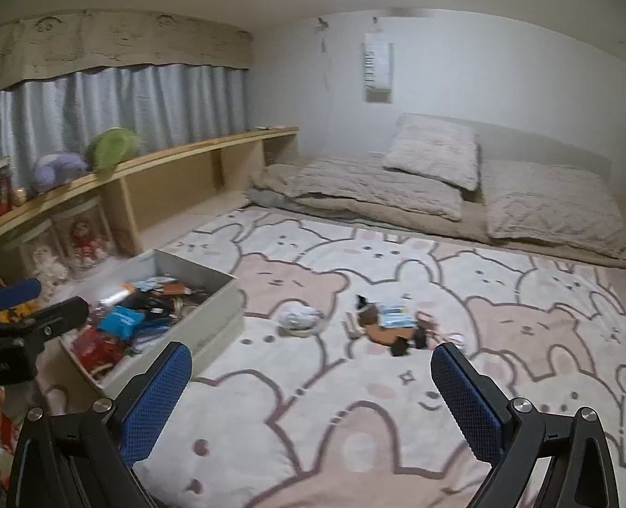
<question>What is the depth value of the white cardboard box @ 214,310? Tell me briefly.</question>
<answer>The camera sees the white cardboard box @ 214,310 at a depth of 44 cm.</answer>
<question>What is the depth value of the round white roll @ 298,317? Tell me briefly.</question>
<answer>The camera sees the round white roll @ 298,317 at a depth of 52 cm.</answer>
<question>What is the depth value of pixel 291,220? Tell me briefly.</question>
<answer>The camera sees pixel 291,220 at a depth of 102 cm.</answer>
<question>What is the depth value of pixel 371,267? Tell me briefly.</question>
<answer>The camera sees pixel 371,267 at a depth of 74 cm.</answer>
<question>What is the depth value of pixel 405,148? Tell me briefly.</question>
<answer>The camera sees pixel 405,148 at a depth of 103 cm.</answer>
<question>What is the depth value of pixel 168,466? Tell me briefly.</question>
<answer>The camera sees pixel 168,466 at a depth of 26 cm.</answer>
